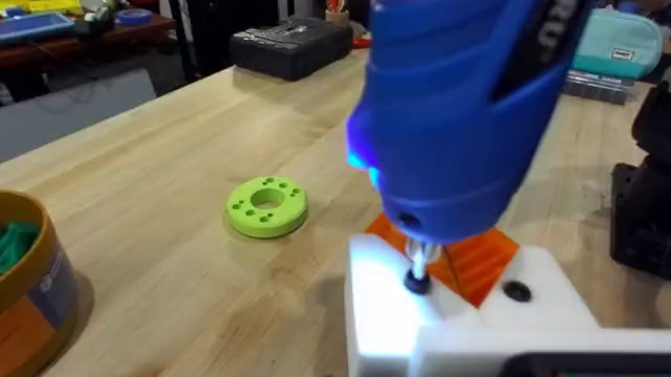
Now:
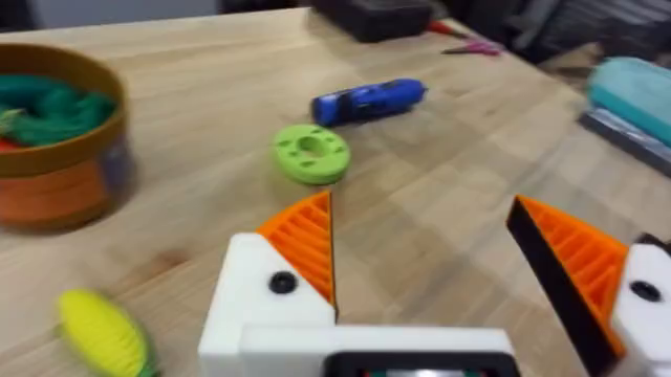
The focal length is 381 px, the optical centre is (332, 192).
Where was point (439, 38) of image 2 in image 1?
[365, 52]
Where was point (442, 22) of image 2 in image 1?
[363, 37]
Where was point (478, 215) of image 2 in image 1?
hidden
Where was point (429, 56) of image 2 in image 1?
[360, 72]
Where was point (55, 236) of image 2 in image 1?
out of view
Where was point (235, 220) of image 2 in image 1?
[206, 304]
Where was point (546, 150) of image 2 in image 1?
hidden
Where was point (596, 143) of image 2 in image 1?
hidden
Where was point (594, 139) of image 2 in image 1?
hidden
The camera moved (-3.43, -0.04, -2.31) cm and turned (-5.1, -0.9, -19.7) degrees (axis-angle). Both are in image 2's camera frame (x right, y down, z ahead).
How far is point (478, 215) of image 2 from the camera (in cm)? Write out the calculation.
Match in image 1: hidden, so can't triangulate
Depth ≈ 46.9 cm
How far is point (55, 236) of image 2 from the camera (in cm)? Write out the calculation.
Match in image 1: out of view, so can't triangulate
Depth ≈ 30.8 cm
